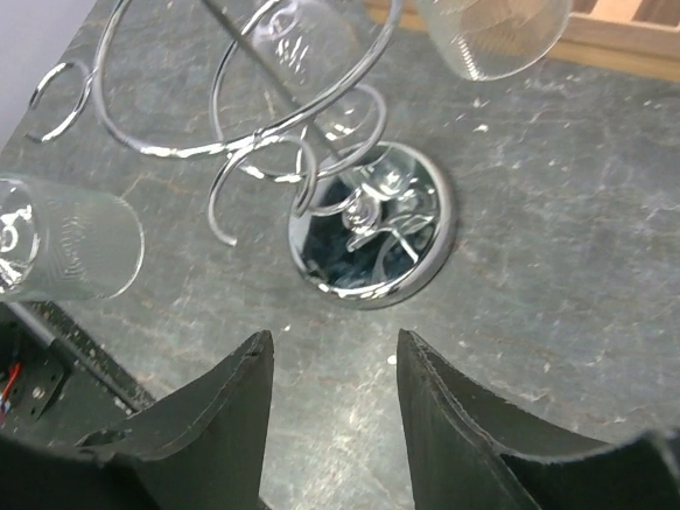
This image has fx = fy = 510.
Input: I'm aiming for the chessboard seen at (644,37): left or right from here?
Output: Right for the chessboard seen at (644,37).
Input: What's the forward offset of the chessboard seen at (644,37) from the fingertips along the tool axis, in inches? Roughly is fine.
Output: Looks like 11 in.
